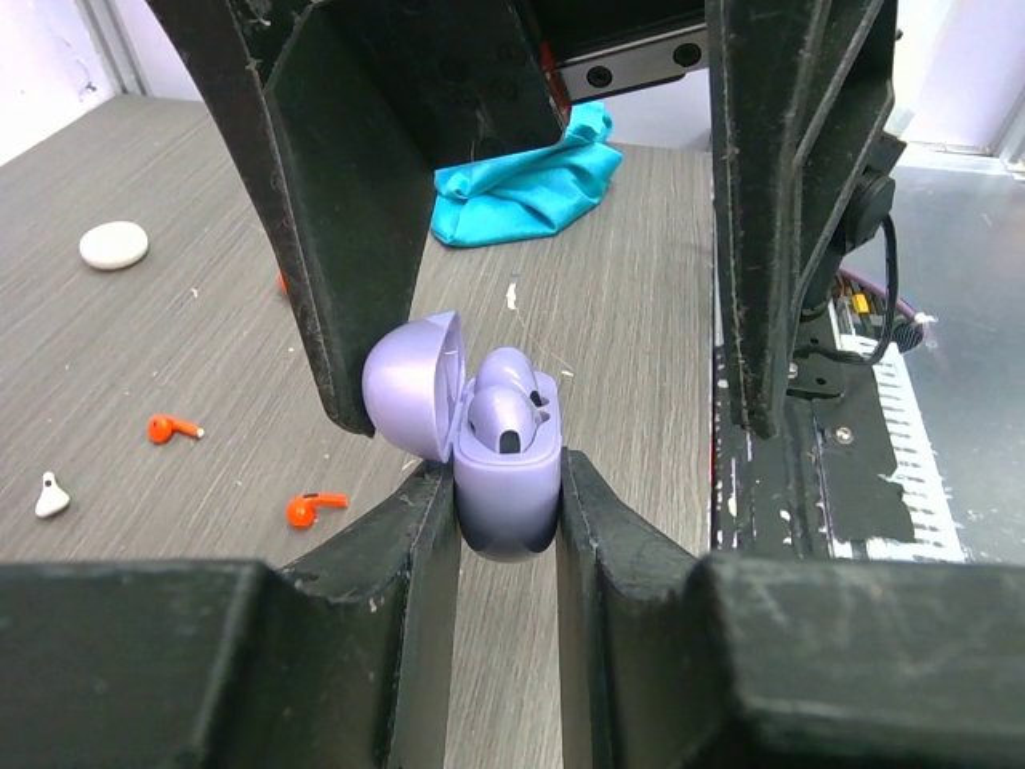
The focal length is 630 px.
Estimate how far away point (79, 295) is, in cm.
48.3
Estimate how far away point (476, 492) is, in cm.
11.1
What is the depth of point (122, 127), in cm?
68.9
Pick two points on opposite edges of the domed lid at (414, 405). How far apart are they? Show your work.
Actual size ≈ 2.6 cm
Edges: (414, 321), (414, 454)
Size in the image = 454 − 321 = 133 px
